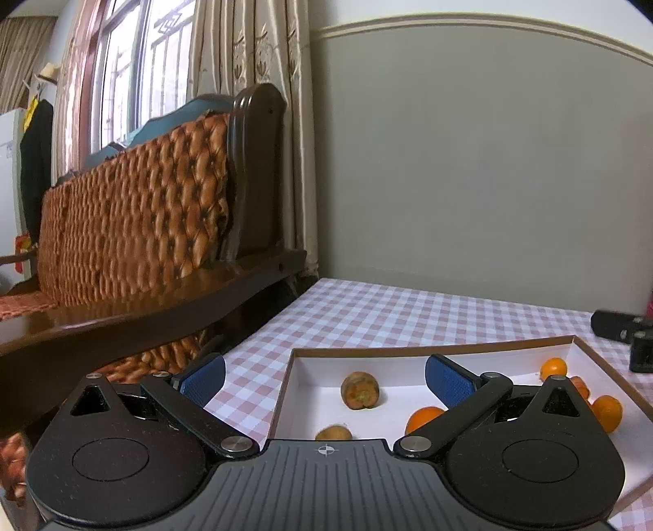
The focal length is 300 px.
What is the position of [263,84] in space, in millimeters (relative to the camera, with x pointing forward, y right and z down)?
(472, -118, -366)

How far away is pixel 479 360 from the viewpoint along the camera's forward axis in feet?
0.904

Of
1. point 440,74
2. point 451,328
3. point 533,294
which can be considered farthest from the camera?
point 533,294

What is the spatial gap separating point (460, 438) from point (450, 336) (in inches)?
14.03

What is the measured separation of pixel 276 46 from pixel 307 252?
45.5 centimetres

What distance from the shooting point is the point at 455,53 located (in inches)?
16.49

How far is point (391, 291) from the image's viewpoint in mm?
548

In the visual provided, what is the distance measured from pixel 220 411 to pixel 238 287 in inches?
8.04

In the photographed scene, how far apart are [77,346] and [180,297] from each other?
0.153 metres

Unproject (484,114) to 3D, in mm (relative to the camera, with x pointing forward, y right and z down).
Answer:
(440, 287, -305)

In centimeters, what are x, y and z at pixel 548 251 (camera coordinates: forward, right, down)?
(45.8, 41.4, -5.7)

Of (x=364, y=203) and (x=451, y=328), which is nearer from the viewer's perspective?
(x=451, y=328)

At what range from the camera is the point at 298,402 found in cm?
25.7

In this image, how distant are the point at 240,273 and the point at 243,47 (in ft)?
1.667

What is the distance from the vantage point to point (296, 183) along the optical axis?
0.588 metres

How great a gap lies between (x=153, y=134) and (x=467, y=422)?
33.63 inches

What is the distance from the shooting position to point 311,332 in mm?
413

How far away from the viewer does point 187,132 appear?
1.721 feet

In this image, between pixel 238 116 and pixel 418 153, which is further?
pixel 418 153

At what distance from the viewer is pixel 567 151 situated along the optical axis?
38.7 centimetres

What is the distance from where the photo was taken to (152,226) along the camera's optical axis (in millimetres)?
564

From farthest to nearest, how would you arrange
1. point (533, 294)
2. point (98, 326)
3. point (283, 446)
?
point (533, 294), point (98, 326), point (283, 446)

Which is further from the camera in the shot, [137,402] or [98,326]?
[98,326]
